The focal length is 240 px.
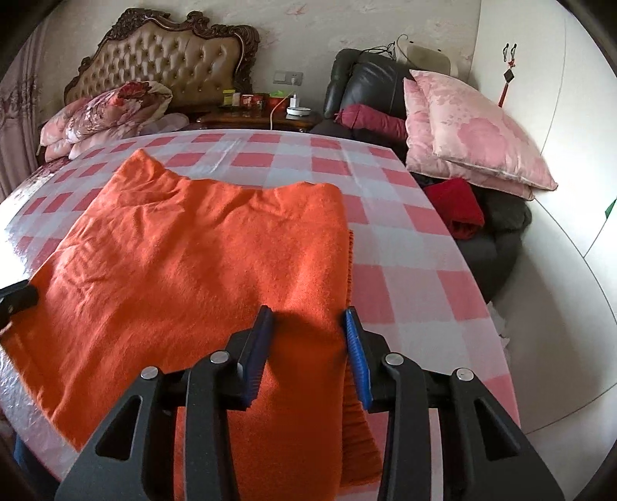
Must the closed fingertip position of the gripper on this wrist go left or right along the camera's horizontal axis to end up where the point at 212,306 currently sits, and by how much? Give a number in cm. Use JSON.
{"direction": "left", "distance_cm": 5.4}

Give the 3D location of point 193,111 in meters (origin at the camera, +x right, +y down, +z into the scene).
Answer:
(-0.748, -0.928, 1.190)

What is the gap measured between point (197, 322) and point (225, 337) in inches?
0.70

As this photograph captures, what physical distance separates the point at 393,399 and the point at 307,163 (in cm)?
31.9

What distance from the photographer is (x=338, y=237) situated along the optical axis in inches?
5.64

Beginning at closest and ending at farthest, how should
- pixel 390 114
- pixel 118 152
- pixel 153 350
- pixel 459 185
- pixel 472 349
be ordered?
1. pixel 153 350
2. pixel 472 349
3. pixel 118 152
4. pixel 459 185
5. pixel 390 114

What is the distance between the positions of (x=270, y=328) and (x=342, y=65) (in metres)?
1.276

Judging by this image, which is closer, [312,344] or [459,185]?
[312,344]

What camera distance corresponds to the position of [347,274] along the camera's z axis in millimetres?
133

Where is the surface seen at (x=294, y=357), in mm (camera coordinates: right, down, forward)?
(-7, 45, 98)

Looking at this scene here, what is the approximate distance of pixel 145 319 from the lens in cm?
10.4

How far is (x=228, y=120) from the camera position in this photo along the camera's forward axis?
94.6 cm

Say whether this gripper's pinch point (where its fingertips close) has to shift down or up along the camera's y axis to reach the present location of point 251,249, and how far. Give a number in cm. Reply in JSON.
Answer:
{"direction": "up", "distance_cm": 4.0}

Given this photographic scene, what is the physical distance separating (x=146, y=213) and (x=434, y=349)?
9.64 inches

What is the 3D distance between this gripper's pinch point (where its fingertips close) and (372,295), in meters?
0.063

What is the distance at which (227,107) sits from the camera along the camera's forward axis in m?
1.119

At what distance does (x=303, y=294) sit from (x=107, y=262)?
0.144 meters

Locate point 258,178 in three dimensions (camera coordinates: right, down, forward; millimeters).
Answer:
(-63, -94, 276)

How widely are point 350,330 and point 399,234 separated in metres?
0.160

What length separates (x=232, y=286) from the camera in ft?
0.420

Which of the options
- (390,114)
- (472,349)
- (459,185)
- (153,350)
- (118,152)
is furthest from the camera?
(390,114)

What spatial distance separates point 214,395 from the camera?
5.6cm

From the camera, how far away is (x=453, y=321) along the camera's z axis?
0.160 m

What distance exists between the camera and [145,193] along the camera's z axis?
176mm

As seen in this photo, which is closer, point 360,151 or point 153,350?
point 153,350

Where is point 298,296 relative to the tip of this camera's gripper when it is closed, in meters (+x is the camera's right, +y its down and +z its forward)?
(-0.007, -0.016, -0.010)

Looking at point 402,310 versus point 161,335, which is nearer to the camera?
point 161,335
